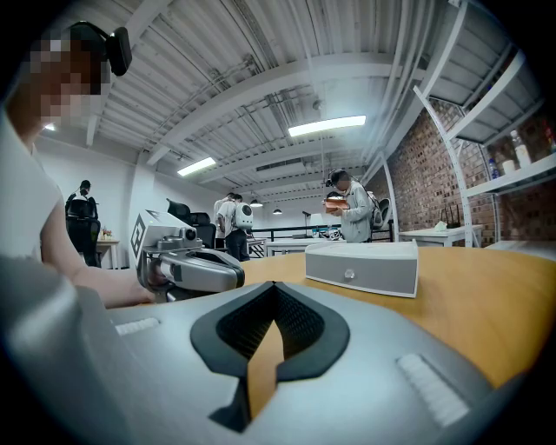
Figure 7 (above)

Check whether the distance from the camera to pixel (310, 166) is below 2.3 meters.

Nope.

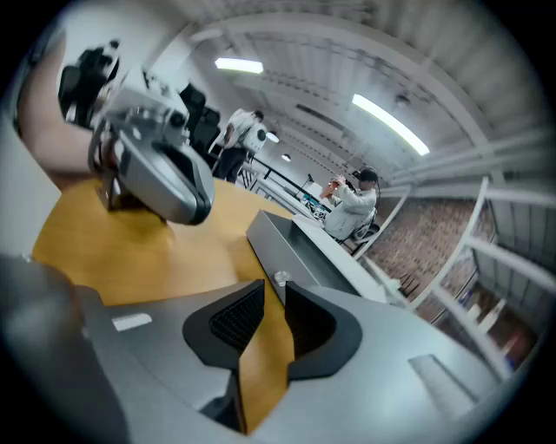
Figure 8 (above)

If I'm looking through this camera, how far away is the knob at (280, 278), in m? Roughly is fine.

0.2 meters.

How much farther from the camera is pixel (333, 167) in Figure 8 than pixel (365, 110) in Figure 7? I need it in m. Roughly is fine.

2.5 meters.

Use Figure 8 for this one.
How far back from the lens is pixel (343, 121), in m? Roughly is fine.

2.7 meters.

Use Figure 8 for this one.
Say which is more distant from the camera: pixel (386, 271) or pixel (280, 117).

Pixel (280, 117).

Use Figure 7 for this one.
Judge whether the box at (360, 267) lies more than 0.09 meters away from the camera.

Yep.

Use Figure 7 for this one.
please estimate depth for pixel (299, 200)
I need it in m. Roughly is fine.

4.8 meters.

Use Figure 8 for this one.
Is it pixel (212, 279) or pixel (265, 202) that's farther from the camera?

Pixel (265, 202).

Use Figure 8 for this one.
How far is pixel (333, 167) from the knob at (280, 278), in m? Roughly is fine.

4.9 meters.

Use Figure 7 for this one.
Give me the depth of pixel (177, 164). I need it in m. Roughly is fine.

3.3 meters.

